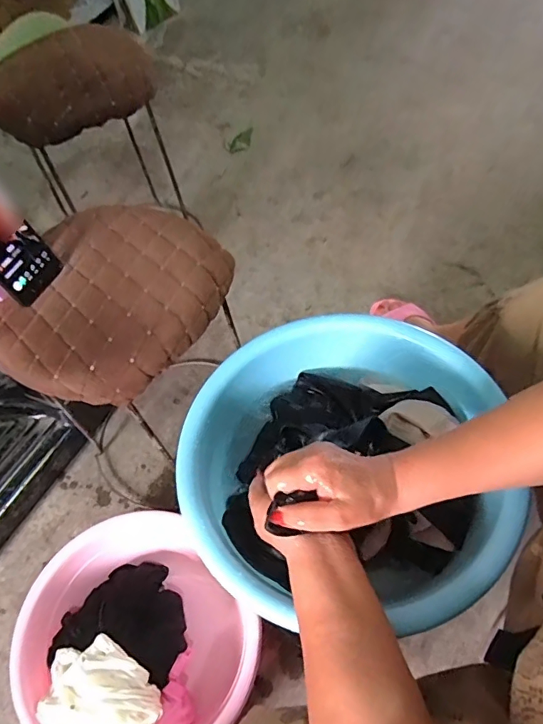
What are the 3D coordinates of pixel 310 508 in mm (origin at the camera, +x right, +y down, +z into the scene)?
(31, 118, 373)

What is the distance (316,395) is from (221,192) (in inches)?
39.16

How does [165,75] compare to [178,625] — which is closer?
[178,625]

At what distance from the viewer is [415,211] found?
135.1 centimetres

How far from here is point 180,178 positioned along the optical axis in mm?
1503

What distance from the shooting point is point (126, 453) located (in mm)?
967

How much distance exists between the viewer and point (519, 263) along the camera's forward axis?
4.071ft

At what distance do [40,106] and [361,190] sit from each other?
78.4 cm

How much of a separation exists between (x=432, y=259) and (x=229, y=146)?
71.6cm

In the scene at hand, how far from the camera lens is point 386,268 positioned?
120.8cm

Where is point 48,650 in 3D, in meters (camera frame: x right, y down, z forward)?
(-0.335, 0.433, 0.664)

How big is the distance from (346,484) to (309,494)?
0.031 metres

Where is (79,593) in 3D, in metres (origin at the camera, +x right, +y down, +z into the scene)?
(-0.318, 0.384, 0.748)

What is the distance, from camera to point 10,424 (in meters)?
0.924

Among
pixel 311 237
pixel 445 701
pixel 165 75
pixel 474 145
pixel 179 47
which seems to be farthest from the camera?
pixel 179 47

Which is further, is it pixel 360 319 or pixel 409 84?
pixel 409 84

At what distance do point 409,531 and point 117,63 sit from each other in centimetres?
90.2

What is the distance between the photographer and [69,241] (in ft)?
2.182

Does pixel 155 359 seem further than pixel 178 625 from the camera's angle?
No

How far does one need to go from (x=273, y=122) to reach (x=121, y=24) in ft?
2.679

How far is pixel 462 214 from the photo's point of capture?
135.0 cm

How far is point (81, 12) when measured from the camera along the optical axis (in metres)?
1.867

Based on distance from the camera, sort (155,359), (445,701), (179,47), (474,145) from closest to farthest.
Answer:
(445,701)
(155,359)
(474,145)
(179,47)
